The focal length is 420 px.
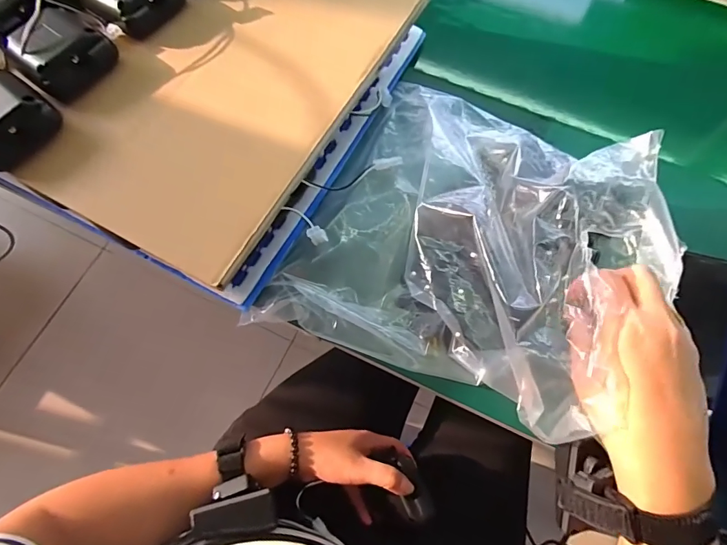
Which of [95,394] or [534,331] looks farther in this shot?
[95,394]

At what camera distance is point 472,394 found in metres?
0.323

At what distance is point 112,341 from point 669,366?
1507 mm

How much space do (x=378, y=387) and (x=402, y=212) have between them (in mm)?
295

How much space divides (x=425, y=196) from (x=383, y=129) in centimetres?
10.7

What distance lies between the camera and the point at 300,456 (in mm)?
412

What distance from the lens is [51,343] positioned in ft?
3.916

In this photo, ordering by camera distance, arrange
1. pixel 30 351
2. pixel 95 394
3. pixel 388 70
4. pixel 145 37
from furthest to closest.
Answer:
1. pixel 95 394
2. pixel 30 351
3. pixel 388 70
4. pixel 145 37

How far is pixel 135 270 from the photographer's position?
1330 millimetres

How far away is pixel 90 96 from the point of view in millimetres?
356

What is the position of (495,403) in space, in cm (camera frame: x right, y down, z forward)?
(9.8, 9.7, 31.6)

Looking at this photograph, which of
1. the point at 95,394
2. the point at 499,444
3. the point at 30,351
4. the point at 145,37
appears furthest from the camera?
the point at 95,394

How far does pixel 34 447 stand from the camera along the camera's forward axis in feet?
4.131

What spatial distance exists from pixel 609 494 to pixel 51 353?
4.605 ft

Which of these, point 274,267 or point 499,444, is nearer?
point 274,267

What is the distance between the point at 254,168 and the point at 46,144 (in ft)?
0.565

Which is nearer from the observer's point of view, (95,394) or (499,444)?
(499,444)

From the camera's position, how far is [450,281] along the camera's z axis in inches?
12.15

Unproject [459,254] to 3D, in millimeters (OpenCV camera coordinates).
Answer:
(71, -13, 312)

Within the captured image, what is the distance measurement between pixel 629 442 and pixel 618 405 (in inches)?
0.86

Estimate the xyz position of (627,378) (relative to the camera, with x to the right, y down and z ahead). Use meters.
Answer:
(0.157, 0.063, 0.252)

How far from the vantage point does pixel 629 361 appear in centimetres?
25.4

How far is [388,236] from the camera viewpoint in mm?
356
